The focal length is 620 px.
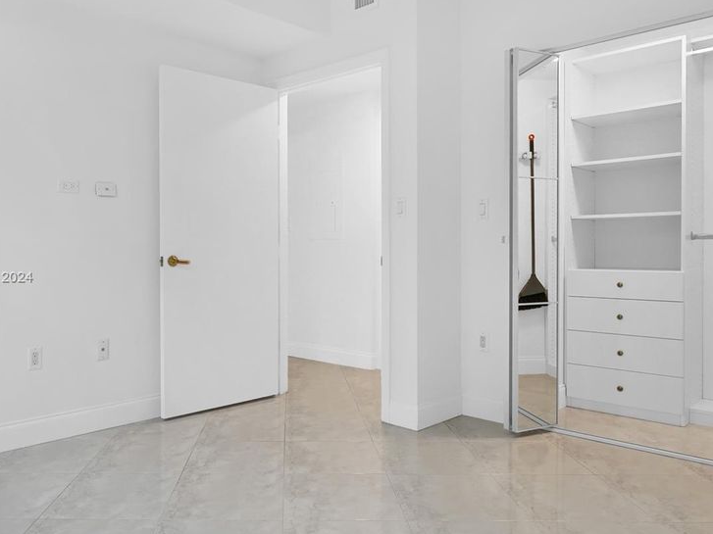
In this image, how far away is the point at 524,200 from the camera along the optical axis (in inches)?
132

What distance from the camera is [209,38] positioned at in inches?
155

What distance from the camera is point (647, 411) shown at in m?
3.65

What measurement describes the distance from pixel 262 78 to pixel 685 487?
3543 mm

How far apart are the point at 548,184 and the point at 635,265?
1065mm

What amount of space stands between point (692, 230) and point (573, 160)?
2.69 ft

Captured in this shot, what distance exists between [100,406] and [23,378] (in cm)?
47

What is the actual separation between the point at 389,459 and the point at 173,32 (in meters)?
2.84

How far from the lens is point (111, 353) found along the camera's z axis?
11.8 ft

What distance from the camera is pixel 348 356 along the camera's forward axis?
5.51 m

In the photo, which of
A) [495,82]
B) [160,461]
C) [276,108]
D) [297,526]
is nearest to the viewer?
[297,526]

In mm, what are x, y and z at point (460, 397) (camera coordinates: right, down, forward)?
(636, 800, 3760)

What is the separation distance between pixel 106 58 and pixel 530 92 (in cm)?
239

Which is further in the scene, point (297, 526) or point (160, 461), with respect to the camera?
point (160, 461)

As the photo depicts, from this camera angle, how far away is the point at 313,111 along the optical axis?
19.2 ft

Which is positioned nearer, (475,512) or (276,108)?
(475,512)

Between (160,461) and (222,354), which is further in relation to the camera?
(222,354)

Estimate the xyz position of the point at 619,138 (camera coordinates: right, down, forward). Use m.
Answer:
(1.74, -0.85, 4.10)

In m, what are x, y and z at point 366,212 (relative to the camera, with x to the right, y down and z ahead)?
(0.09, -0.48, 5.46)

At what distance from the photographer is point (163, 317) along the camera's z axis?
3671 millimetres

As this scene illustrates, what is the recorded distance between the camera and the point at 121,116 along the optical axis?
3.61m

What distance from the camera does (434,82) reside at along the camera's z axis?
3588 mm

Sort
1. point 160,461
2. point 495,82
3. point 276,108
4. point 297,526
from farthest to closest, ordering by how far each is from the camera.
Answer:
1. point 276,108
2. point 495,82
3. point 160,461
4. point 297,526
